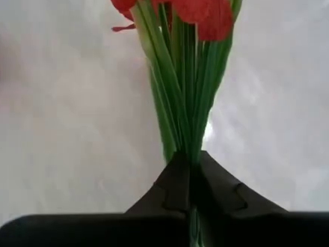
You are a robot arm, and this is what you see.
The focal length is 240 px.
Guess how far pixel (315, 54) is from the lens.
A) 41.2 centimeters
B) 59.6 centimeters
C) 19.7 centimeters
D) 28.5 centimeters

C

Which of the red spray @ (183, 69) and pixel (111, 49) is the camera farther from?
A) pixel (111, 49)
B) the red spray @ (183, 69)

A

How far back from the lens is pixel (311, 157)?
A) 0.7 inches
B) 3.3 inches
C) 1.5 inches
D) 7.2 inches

D

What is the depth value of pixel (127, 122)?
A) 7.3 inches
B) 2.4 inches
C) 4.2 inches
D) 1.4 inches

A

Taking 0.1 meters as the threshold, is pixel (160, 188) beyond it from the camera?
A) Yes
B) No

B

